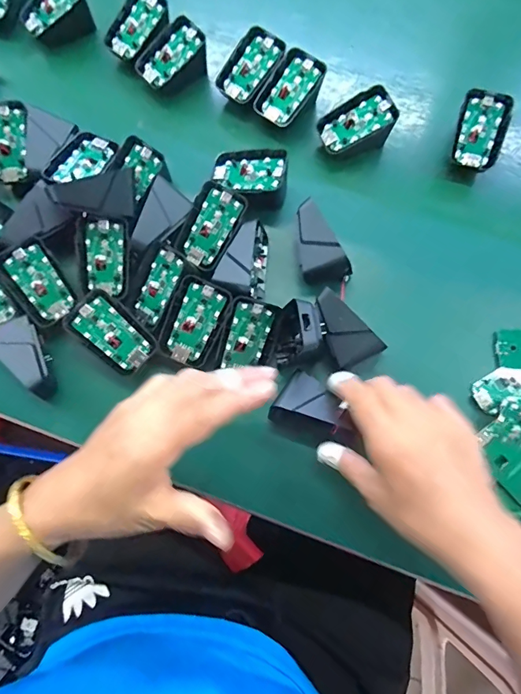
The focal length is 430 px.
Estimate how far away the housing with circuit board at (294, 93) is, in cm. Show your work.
Endpoints: (313, 57), (268, 123)
Actual size ≈ 7.9 cm
Size in pixels = √((313 − 268)² + (123 − 57)²) = 80 px
Depth = focal length × actual size ÷ size in pixels = 430 × 7.9 ÷ 80 = 42.5 cm
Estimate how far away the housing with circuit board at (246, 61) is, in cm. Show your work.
Endpoints: (271, 33), (227, 99)
Actual size ≈ 7.9 cm
Size in pixels = √((271 − 227)² + (99 − 33)²) = 79 px
Depth = focal length × actual size ÷ size in pixels = 430 × 7.9 ÷ 79 = 43.0 cm
